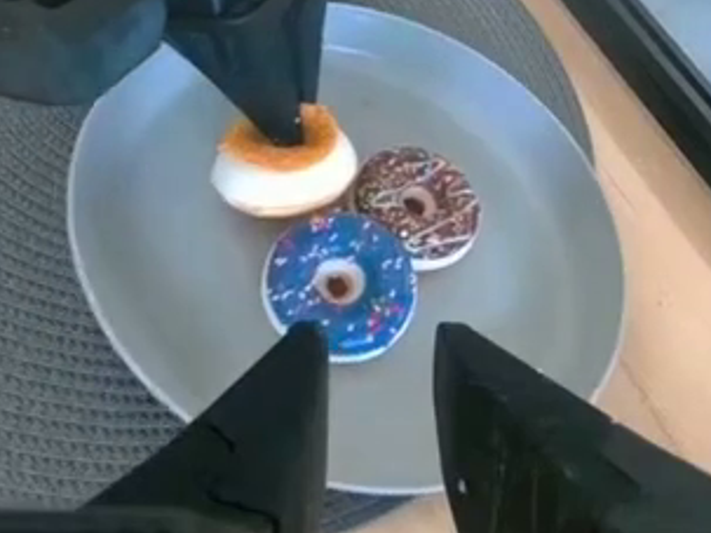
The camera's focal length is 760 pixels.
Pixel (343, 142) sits 26.3 centimeters from the camera.
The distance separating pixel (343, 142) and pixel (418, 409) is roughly 9.3 centimeters.
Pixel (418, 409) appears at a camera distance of 24.8 centimeters.
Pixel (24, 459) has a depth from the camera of 21.0 centimeters.
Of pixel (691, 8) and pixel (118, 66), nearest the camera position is pixel (118, 66).
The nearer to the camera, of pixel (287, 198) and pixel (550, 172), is pixel (287, 198).
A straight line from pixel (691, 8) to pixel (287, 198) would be 204.8 centimeters long.
